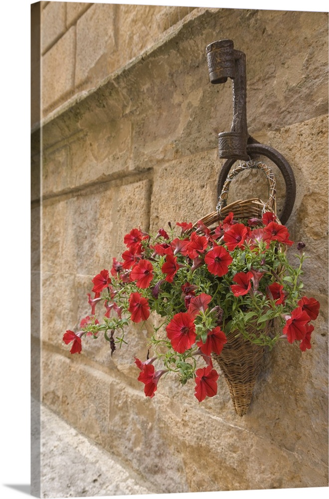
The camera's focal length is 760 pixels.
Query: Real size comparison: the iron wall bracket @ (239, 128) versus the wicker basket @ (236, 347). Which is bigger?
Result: The wicker basket
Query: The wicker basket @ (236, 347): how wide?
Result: 0.21 meters
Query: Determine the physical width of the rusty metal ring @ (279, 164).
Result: 0.13 meters
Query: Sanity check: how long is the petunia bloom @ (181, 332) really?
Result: 0.06 meters
